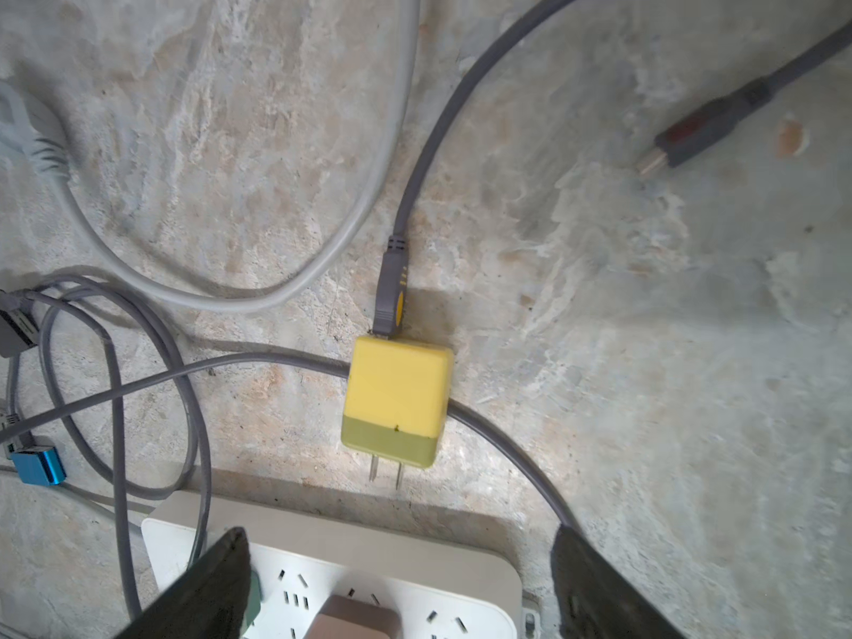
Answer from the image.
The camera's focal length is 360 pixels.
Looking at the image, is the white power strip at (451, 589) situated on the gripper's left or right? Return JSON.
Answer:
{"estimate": "right"}
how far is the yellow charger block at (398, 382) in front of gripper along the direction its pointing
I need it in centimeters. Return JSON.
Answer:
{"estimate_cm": 6.0}
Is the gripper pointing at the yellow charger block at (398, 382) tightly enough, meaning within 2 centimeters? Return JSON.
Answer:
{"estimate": true}
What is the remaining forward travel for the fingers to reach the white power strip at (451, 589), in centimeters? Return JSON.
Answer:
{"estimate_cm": 3.9}
